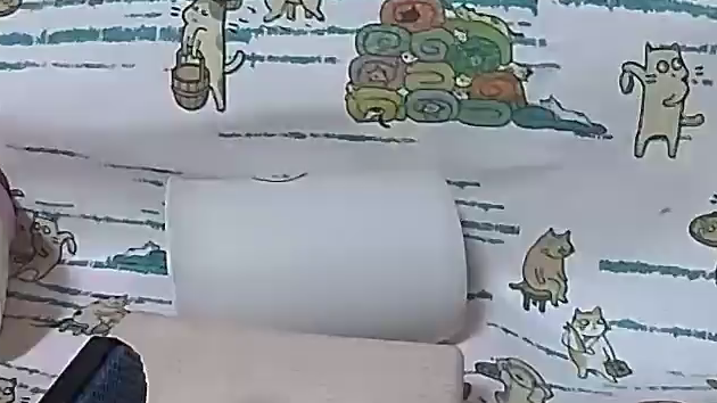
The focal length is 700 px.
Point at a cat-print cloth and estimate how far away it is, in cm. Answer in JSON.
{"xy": [678, 165], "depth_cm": 30.4}
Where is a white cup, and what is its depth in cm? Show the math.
Pixel: (319, 253)
Endpoints: (169, 262), (465, 256)
Apparent span = √((465 - 169)² + (262 - 256)²) = 296 px
Actual span ≈ 10.9 cm
Distance = focal length × actual span / apparent span = 700 × 10.9 / 296 = 25.8 cm
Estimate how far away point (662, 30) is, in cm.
28.3
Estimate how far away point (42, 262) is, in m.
0.342
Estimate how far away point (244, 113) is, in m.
0.295
